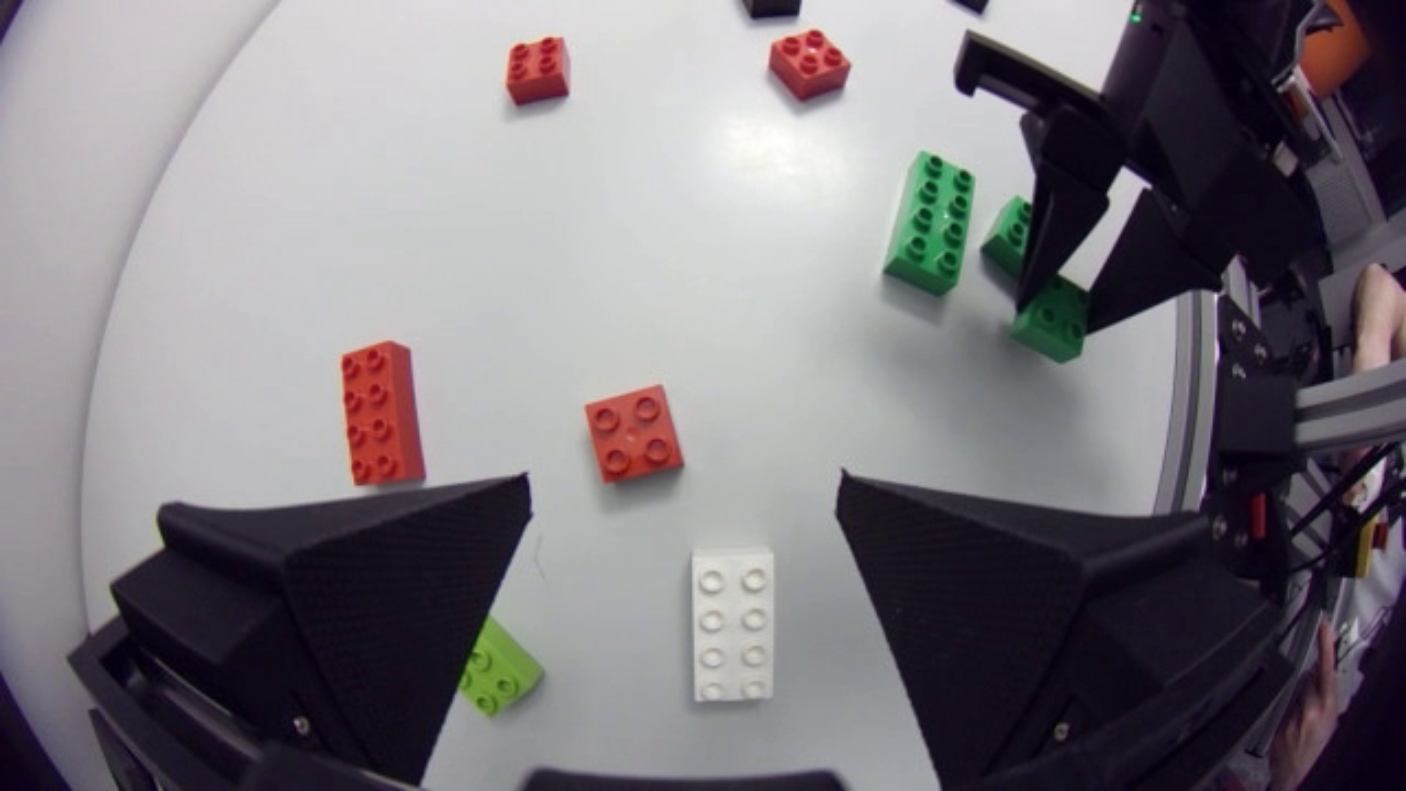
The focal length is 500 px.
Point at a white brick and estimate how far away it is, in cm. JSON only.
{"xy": [734, 625], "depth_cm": 17.0}
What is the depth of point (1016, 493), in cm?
19.0
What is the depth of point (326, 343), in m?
0.222
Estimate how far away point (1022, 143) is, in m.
0.226
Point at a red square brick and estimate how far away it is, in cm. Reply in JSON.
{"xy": [631, 433], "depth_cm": 18.6}
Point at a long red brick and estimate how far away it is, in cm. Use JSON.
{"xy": [378, 411], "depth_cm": 19.3}
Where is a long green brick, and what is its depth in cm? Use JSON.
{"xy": [934, 220], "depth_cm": 19.8}
